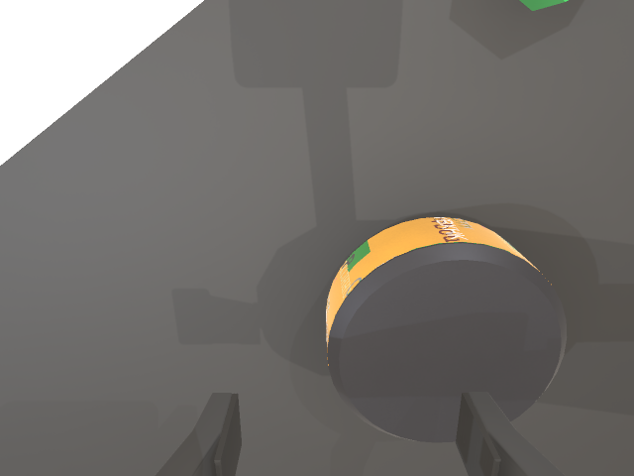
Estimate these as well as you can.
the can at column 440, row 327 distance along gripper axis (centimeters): 2
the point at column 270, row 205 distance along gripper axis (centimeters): 5
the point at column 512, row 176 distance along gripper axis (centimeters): 5
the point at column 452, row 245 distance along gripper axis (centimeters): 2
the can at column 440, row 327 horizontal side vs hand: right
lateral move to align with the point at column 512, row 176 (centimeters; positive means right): 6
